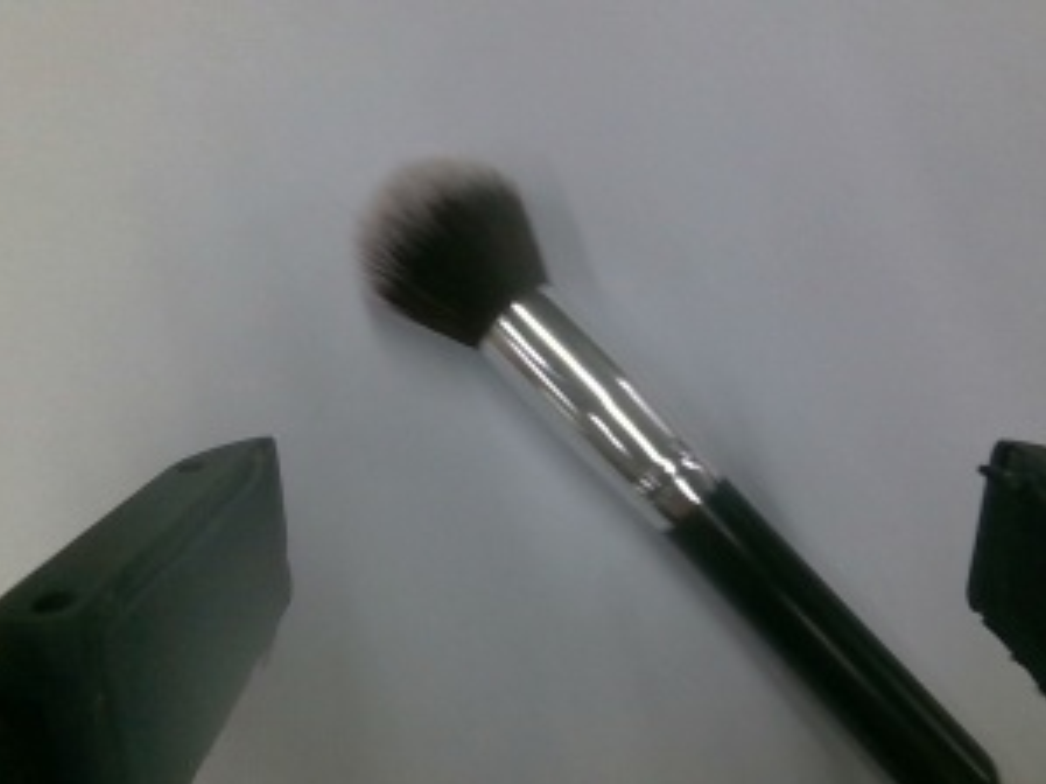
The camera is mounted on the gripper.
How long does the shiny metal ferrule located at (540, 351) measure from end to end? Reply in plain English.
Based on the photo, the length of the shiny metal ferrule located at (540, 351) is estimated at 2.0 in.

Estimate how far the shiny metal ferrule located at (540, 351) lies from the makeup brush located at (449, 250) in the physical scene. Reply in plain English.
The estimated distance from the shiny metal ferrule located at (540, 351) to the makeup brush located at (449, 250) is 1.0 in.

For my lab report, what is the width of the shiny metal ferrule located at (540, 351)? Reply in plain English.
Side to side, the width of the shiny metal ferrule located at (540, 351) is about 0.6 in.

